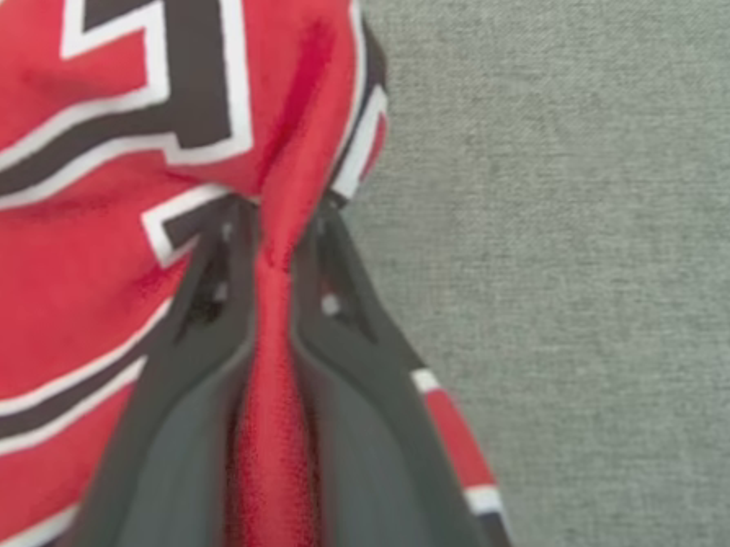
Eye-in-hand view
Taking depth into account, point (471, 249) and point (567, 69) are 5.1 cm apart.
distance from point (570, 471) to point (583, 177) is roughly 6.0 cm
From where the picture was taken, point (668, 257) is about 17.6 cm away.
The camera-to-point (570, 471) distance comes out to 16.1 cm.
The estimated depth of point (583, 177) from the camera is 18.0 cm.
